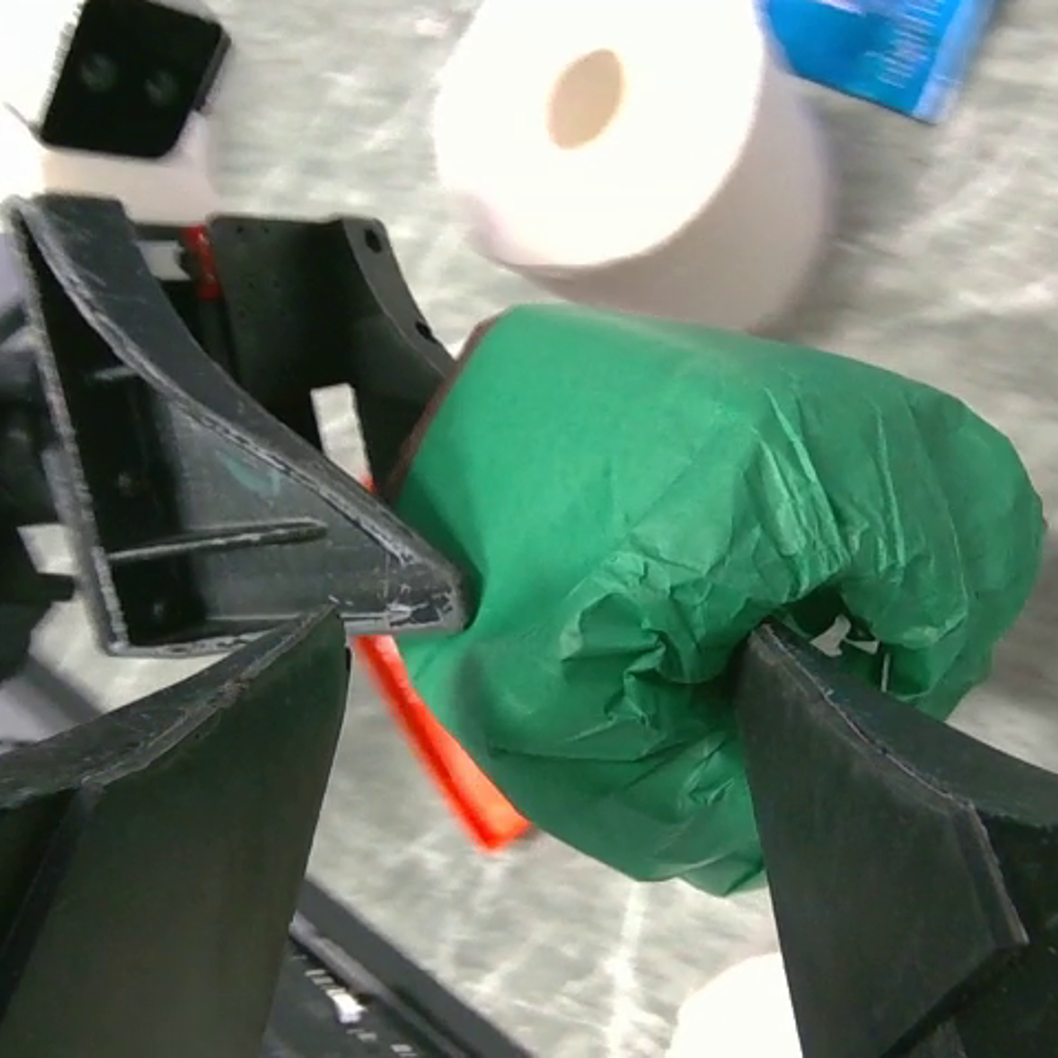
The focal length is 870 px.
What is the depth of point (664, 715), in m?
0.14
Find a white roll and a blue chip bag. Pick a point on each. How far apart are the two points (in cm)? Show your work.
White roll: at (629, 144), depth ~ 26.2 cm
Blue chip bag: at (893, 54), depth ~ 31.3 cm
Gap across the image ~ 11.5 cm
Depth gap = 31.3 - 26.2 = 5.1 cm
Total distance = sqrt(gap across the image**2 + depth gap**2) = sqrt(11.5**2 + 5.1**2) = 12.6 cm
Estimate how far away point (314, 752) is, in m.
0.13
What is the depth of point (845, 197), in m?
0.33
